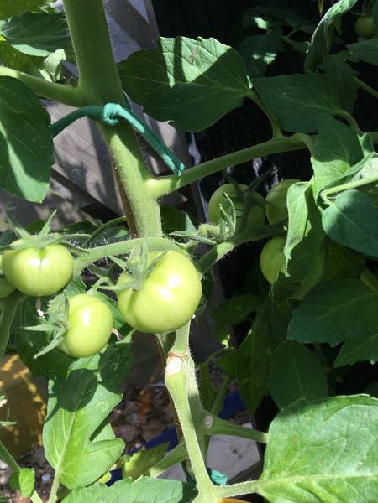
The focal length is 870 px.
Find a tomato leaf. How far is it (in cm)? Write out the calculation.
Location: (135, 492)
Endpoints: (63, 500), (194, 490)
Size in the image = sqrt((194 - 63)**2 + (500 - 490)**2) = 131 px
Physical size ~ 7.8 cm
Depth = focal length * physical size / size in the image = 870 * 7.8 / 131 = 51.8 cm
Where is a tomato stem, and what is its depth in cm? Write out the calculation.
Location: (223, 164)
Endpoints: (149, 189), (301, 137)
Size in the image = sqrt((301 - 149)**2 + (189 - 137)**2) = 161 px
Physical size ~ 10.0 cm
Depth = focal length * physical size / size in the image = 870 * 10.0 / 161 = 54.0 cm
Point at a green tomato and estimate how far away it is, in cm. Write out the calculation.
Location: (162, 295)
Endpoints: (129, 324), (194, 267)
Size in the image = sqrt((194 - 129)**2 + (324 - 267)**2) = 86 px
Physical size ~ 4.5 cm
Depth = focal length * physical size / size in the image = 870 * 4.5 / 86 = 45.5 cm
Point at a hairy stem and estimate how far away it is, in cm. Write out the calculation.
Location: (189, 409)
Endpoints: (177, 330), (206, 501)
Size in the image = sqrt((206 - 177)**2 + (501 - 330)**2) = 173 px
Physical size ~ 10.1 cm
Depth = focal length * physical size / size in the image = 870 * 10.1 / 173 = 50.8 cm
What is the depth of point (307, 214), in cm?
50.1
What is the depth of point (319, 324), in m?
0.544
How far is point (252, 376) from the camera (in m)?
0.741
